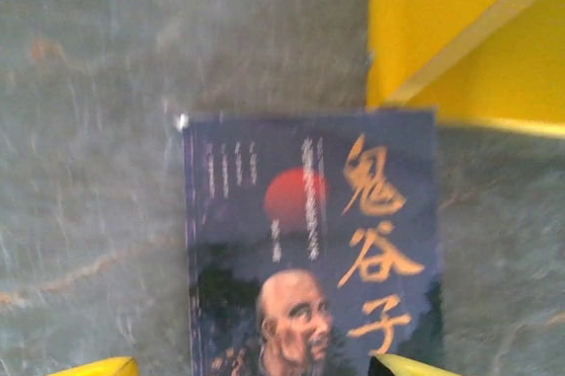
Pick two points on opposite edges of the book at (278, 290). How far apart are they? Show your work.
True size ≈ 14.4 cm
Edge pixels: (190, 294), (440, 285)
Apparent size = √((440 - 190)² + (294 - 285)²) = 250 px
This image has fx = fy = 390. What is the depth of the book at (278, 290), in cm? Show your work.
Distance from the camera = focal length × true size / apparent size = 390 × 14.4 / 250 = 22.5 cm
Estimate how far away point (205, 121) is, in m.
0.224
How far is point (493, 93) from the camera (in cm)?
24.6
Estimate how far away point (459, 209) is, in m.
0.250
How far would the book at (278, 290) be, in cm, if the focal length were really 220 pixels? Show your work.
Distance from the camera = focal length × true size / apparent size = 220 × 14.4 / 250 = 12.7 cm
